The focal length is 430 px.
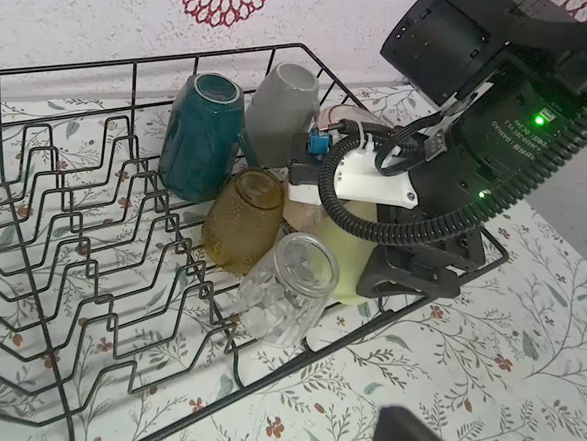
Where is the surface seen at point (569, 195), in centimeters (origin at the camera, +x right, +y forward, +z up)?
(41.7, 79.4, 4.2)

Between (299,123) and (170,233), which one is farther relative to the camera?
(299,123)

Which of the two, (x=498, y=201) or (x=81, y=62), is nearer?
(x=498, y=201)

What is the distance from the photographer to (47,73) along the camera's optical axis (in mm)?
482

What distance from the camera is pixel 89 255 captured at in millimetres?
376

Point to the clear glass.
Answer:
(290, 287)

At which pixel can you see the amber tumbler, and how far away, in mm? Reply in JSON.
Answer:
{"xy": [242, 219], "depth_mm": 395}

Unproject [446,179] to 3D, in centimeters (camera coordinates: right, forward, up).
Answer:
(8.7, 28.5, 2.4)

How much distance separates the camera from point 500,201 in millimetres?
251

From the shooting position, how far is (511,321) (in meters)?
0.56

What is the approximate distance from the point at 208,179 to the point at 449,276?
233 mm

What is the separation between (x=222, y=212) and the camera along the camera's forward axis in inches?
16.03

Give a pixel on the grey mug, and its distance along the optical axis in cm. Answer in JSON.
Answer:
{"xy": [280, 116], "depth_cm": 49.6}

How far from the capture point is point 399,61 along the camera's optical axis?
277 millimetres

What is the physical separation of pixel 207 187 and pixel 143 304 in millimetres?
133

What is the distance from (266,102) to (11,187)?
0.29 metres

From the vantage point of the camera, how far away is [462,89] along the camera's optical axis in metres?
0.27

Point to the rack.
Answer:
(49, 232)

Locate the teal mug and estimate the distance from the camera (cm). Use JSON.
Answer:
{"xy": [203, 139], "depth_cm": 40.7}

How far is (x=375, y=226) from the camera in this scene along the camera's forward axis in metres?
0.28

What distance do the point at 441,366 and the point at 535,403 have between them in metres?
0.10

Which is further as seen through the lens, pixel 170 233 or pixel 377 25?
pixel 377 25
